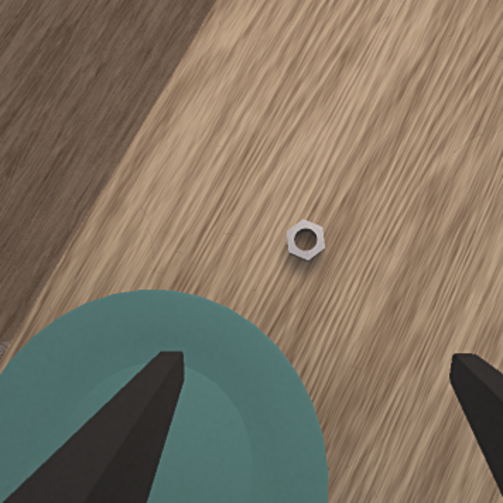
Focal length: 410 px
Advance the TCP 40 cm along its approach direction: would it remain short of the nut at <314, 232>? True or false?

false

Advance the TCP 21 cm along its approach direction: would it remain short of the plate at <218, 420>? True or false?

false

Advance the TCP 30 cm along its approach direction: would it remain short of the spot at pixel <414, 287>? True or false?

false

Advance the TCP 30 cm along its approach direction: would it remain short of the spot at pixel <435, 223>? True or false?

false

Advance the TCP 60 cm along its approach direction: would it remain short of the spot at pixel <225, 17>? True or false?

false

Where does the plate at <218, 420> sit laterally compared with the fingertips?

From here, 57 mm to the left.

